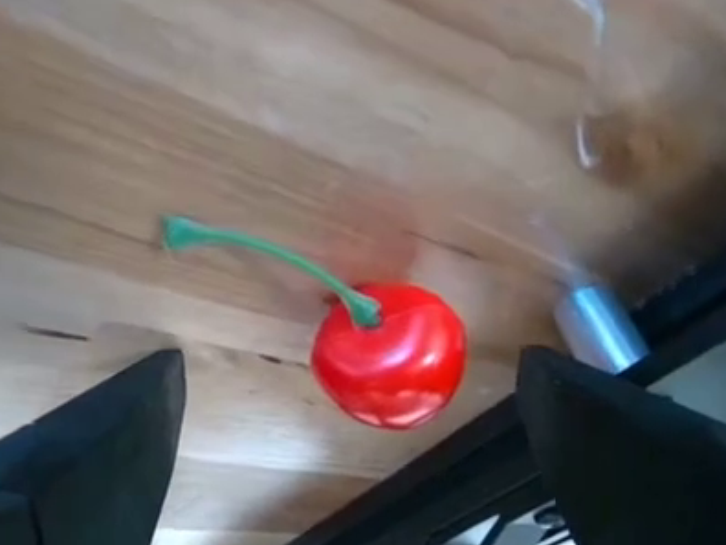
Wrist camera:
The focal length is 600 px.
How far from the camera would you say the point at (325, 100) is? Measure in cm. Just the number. 8.0
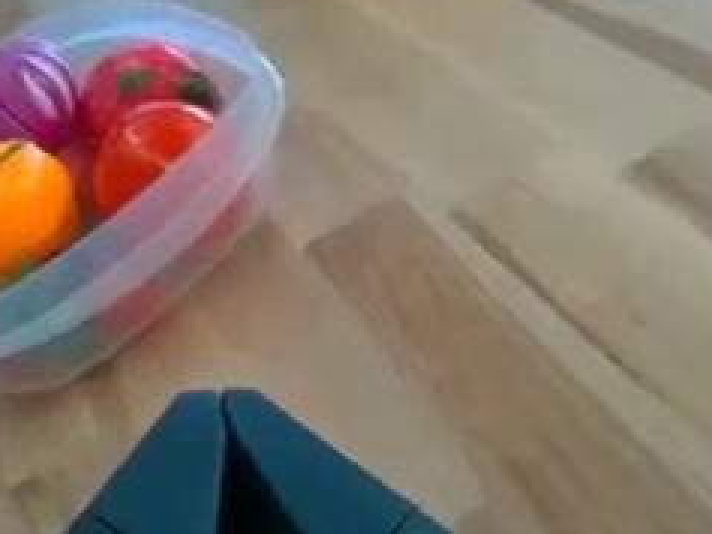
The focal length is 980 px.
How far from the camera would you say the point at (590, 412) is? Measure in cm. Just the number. 28.6
